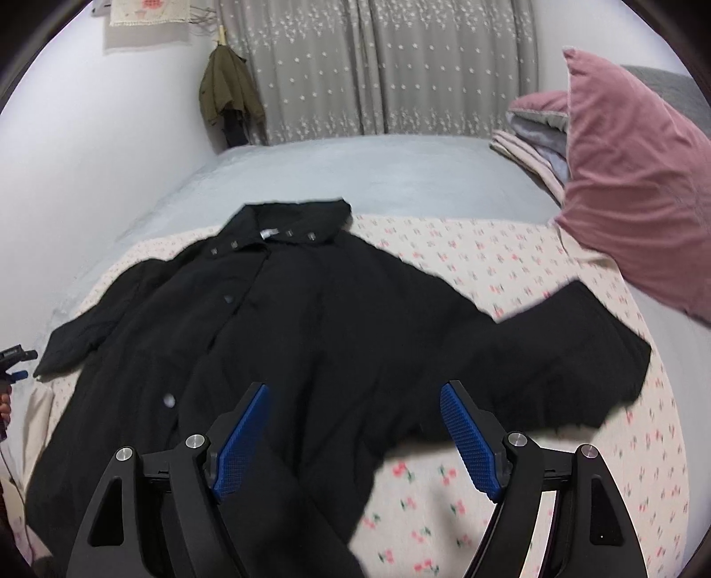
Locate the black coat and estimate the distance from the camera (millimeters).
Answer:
(276, 338), 279 millimeters

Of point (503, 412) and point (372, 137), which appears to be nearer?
point (503, 412)

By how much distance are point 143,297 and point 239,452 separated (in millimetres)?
430

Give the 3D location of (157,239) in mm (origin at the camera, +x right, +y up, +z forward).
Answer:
(-555, 198, 601)

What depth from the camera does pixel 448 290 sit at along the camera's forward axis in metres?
0.307

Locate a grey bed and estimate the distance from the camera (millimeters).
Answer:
(378, 169), 712 millimeters

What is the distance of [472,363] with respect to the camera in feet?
0.754

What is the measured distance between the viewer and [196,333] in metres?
0.295

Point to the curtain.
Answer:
(378,67)

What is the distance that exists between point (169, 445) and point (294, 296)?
227 millimetres

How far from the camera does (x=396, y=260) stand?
1.108ft

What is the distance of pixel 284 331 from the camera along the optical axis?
28.5 cm

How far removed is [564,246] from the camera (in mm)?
379

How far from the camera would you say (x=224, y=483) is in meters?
0.060

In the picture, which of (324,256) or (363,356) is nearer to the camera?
(363,356)

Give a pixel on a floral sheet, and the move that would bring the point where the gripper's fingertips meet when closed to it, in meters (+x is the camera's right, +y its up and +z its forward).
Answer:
[511, 262], offset (0.242, 0.110, 0.241)

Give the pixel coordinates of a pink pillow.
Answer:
(631,187)

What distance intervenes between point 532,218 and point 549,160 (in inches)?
11.22

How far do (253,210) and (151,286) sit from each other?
0.256 meters

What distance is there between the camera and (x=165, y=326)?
309 mm

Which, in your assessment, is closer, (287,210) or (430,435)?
(430,435)

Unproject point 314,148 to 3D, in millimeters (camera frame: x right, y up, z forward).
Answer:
(-170, 677, 992)
